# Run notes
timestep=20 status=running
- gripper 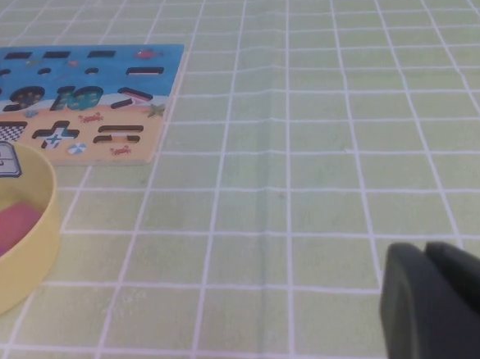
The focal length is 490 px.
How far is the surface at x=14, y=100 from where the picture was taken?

0.435 metres

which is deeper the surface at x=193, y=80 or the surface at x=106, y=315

the surface at x=193, y=80

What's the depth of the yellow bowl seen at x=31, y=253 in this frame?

0.271 metres

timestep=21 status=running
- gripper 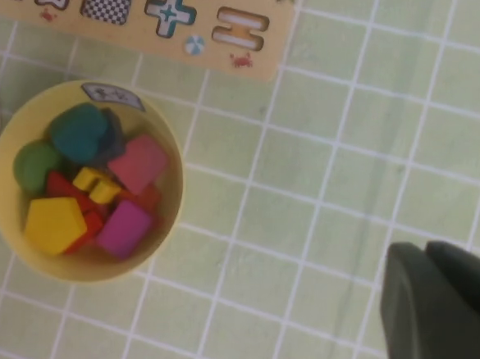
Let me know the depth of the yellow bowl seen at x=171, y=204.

0.338 metres

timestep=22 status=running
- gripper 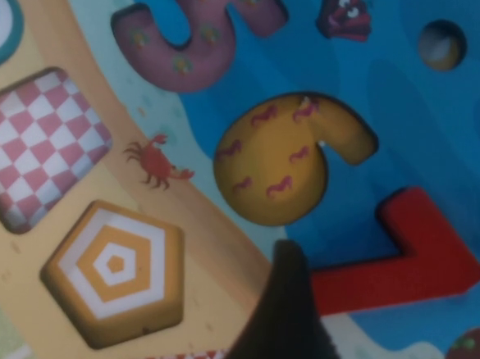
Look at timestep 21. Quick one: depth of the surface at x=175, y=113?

0.345 metres

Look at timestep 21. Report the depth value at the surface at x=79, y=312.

0.343 metres

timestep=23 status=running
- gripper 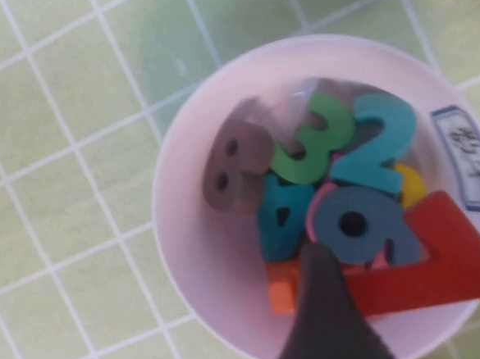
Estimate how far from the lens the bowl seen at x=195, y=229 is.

0.214 metres

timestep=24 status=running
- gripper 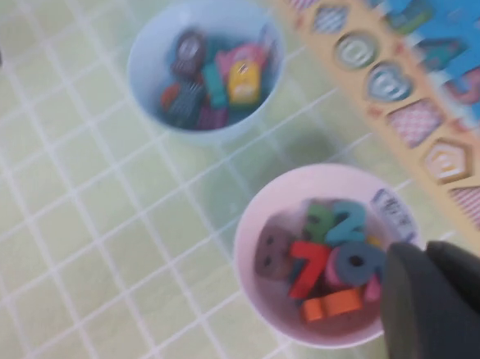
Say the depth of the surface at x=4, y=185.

0.433 metres

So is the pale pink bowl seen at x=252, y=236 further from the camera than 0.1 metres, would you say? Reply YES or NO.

YES

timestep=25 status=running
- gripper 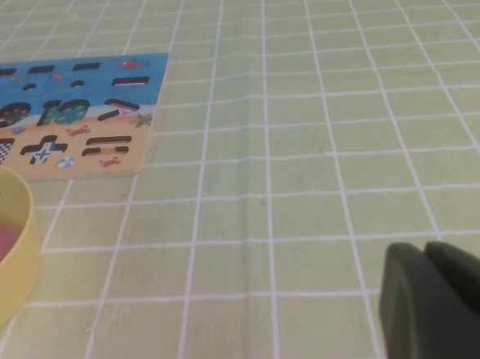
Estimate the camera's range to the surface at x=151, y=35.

0.525 metres

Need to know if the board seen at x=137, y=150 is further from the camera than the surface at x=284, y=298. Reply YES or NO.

YES

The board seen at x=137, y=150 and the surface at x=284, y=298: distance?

0.173 metres

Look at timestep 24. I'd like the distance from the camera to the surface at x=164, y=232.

0.399 metres

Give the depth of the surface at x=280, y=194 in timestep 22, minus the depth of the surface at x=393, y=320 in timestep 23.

-0.059 metres

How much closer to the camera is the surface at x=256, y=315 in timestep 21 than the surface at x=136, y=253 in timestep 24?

0.066 metres

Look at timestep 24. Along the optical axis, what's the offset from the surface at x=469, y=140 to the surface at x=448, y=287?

-0.299 metres

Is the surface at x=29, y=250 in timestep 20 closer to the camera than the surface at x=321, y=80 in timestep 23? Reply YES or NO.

NO

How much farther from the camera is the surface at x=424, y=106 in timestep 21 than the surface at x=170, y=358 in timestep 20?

0.086 metres

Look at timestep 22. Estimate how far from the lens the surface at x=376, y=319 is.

0.130 metres

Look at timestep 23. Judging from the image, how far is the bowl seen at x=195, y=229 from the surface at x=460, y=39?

0.138 metres

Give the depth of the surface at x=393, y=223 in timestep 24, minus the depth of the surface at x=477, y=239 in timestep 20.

0.066 metres

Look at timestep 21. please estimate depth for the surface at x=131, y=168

0.331 metres

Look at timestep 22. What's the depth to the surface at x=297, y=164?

0.131 metres

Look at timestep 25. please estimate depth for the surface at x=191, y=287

0.278 metres

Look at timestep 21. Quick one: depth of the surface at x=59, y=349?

0.343 metres

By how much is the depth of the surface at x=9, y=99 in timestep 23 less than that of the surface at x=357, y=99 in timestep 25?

0.151 metres

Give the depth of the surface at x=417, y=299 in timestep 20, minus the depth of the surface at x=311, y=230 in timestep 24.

-0.282 metres

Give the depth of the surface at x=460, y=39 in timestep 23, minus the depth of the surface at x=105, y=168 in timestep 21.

-0.119 metres

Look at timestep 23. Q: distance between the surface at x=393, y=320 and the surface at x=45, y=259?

0.172 metres

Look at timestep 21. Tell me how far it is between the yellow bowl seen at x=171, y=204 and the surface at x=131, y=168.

0.036 metres

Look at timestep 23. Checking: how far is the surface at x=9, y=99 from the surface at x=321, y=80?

0.155 metres

